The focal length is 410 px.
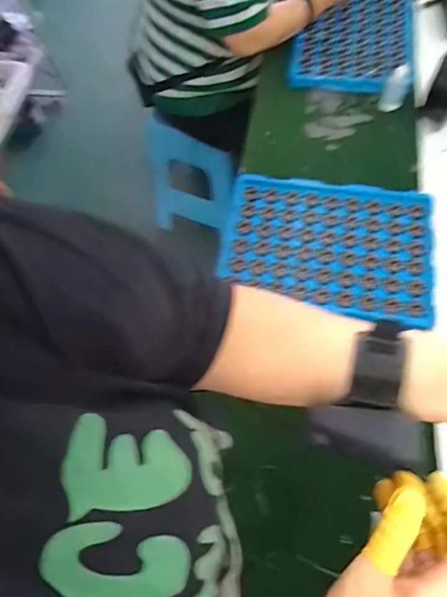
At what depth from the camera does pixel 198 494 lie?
25.3 cm

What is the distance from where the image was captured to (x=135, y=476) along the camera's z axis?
0.700 ft

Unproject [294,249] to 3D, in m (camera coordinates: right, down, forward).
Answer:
(0.129, -0.089, 0.740)

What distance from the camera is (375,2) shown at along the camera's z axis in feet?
3.353

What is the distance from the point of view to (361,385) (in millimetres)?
274

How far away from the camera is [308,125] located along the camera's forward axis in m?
0.870

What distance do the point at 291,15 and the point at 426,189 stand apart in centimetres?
47.2

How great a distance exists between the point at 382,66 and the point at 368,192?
377 mm

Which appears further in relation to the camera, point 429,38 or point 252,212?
point 429,38

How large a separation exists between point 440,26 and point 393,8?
0.128 m

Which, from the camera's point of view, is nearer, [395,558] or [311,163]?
[395,558]

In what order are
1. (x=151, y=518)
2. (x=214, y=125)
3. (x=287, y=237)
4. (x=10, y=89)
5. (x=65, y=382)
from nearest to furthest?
(x=65, y=382) → (x=151, y=518) → (x=287, y=237) → (x=214, y=125) → (x=10, y=89)

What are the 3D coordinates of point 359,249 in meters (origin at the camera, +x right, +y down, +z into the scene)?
(0.242, -0.088, 0.730)

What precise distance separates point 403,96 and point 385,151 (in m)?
0.139

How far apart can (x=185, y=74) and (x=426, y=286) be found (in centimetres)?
76.7

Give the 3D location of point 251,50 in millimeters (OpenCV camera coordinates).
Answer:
(63, -566, 936)

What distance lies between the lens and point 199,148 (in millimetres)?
1242

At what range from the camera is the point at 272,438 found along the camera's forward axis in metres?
0.588

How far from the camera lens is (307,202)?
0.782 m

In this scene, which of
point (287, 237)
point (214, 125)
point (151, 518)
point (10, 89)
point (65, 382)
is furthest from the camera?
point (10, 89)

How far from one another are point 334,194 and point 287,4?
0.430 meters

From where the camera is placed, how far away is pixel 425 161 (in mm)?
822

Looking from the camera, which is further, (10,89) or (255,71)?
(10,89)
